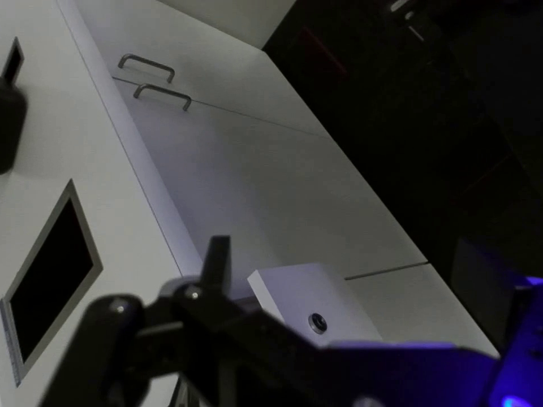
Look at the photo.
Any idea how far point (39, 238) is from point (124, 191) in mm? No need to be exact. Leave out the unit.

282

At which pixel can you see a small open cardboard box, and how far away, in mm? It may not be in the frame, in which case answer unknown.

unknown

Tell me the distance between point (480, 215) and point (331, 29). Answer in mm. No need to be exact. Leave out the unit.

725

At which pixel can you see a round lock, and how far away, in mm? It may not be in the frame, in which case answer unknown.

(318, 323), 449 mm

